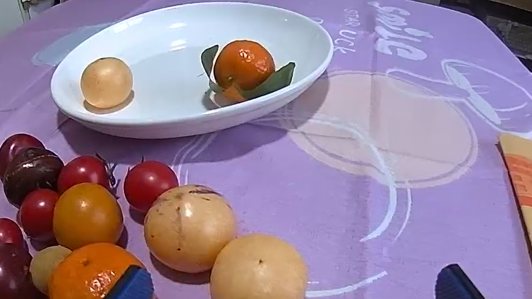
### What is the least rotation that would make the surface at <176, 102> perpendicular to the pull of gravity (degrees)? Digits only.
1

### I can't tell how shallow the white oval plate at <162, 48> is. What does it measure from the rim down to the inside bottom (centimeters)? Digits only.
3

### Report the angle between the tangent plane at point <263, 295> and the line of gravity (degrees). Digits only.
55

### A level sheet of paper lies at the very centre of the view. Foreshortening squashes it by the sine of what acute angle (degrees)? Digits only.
39

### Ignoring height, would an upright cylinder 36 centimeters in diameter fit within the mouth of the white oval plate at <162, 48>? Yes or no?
No.

